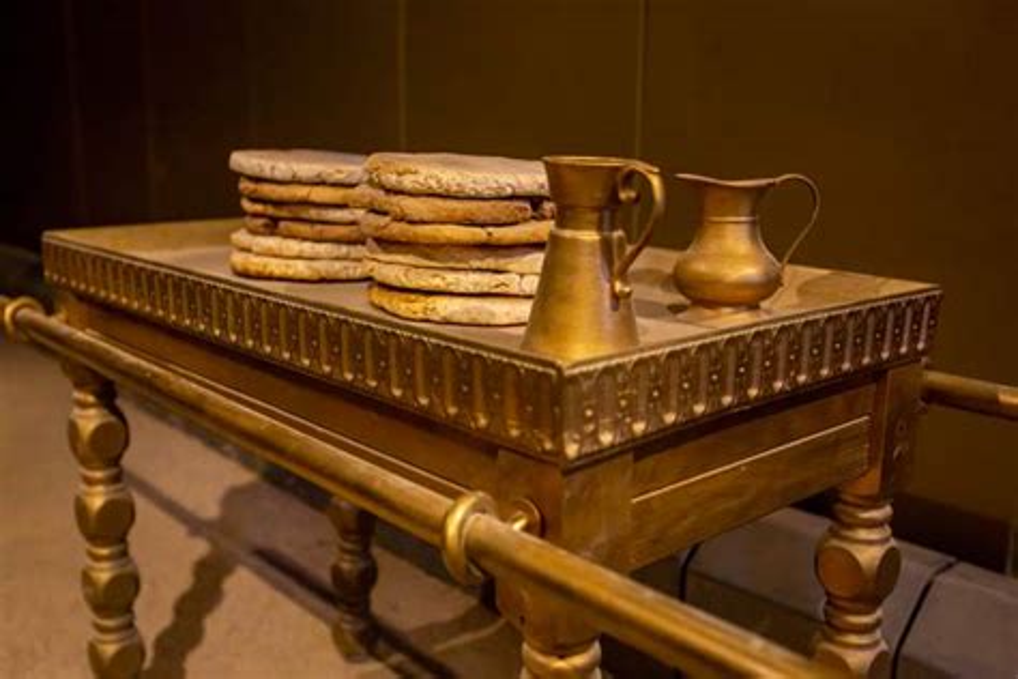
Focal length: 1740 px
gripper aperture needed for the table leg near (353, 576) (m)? 0.07
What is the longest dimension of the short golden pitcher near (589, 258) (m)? 0.20
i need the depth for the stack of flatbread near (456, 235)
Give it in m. 1.87
